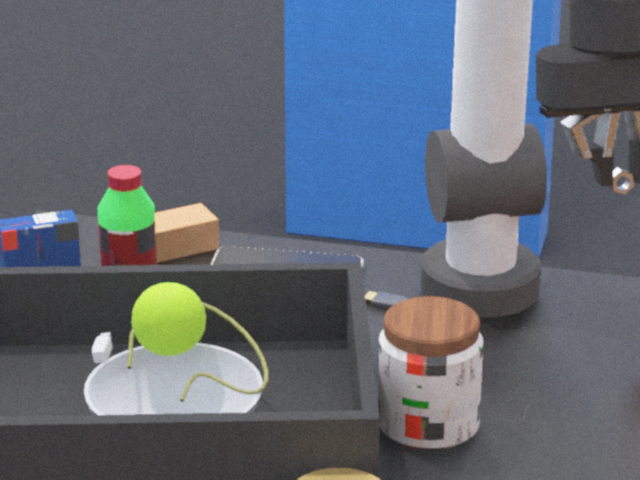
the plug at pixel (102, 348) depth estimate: 5.2 feet
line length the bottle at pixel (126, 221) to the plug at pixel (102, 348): 0.6 feet
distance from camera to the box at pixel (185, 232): 6.0 feet
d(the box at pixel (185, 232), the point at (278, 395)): 0.9 feet
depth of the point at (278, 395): 5.3 feet
